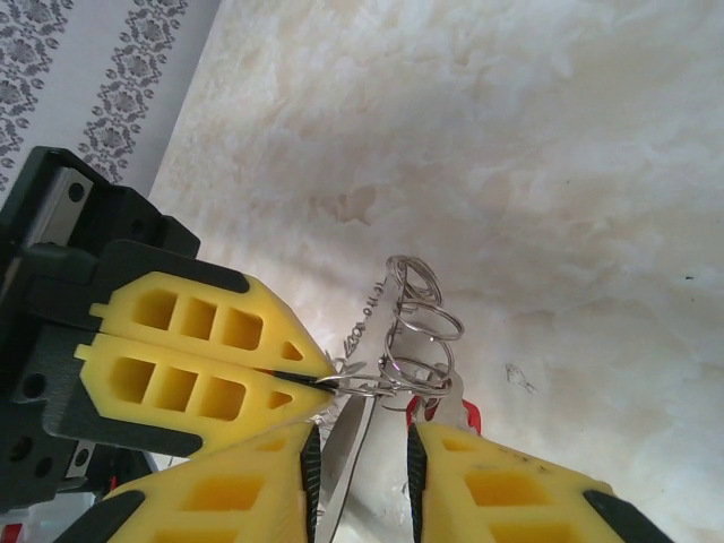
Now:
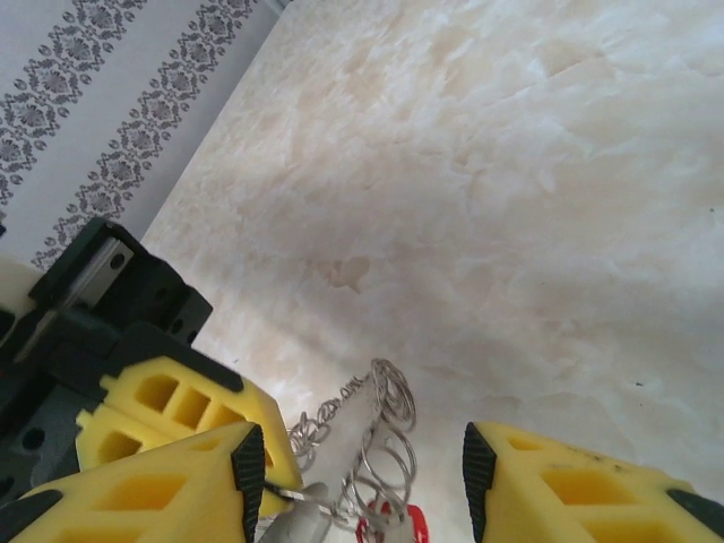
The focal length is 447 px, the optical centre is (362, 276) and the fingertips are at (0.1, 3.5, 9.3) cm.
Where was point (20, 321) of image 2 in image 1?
out of view
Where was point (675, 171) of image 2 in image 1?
[716, 24]
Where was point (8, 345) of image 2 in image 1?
out of view
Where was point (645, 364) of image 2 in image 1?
[694, 255]
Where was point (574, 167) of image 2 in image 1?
[592, 43]
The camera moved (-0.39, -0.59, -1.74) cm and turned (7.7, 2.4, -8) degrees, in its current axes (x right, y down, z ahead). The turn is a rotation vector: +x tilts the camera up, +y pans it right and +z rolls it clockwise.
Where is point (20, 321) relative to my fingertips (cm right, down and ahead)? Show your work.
In image 1: out of view, so can't triangulate
Depth by eye ≈ 14.2 cm
Right of the camera ≈ -11.0 cm
Down from the camera ≈ 1.5 cm
From the fingertips = (right, down, depth) - fingertips = (-11.0, 1.5, 14.2) - (0.1, 3.5, 9.3) = (-11.1, -2.0, 4.9) cm
Would the fingertips close on that exact spot? no
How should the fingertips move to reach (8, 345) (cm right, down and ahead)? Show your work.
In image 1: out of view, so can't triangulate
Depth by eye ≈ 13.7 cm
Right of the camera ≈ -11.0 cm
Down from the camera ≈ 2.2 cm
From the fingertips = (right, down, depth) - fingertips = (-11.0, 2.2, 13.7) - (0.1, 3.5, 9.3) = (-11.1, -1.3, 4.4) cm
Would the fingertips close on that exact spot? no
